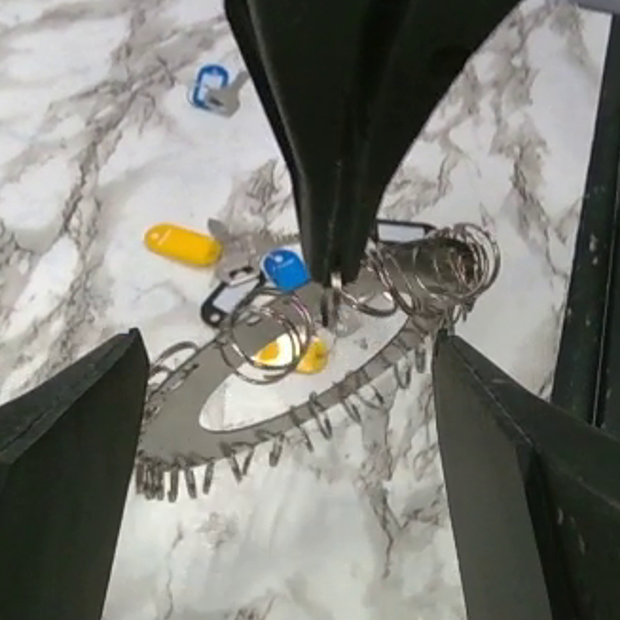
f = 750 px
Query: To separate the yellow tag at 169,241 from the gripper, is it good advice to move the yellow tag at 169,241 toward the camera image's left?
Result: yes
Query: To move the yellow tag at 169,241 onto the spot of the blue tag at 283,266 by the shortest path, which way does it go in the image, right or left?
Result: right
